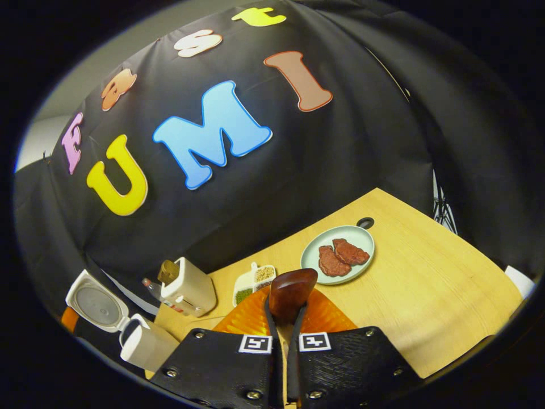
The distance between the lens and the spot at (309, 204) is 0.649 m.
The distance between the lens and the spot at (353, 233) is 0.441 m.
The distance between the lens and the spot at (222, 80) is 0.482 m.
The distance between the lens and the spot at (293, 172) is 0.606 m.
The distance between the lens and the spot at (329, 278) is 0.374 m.
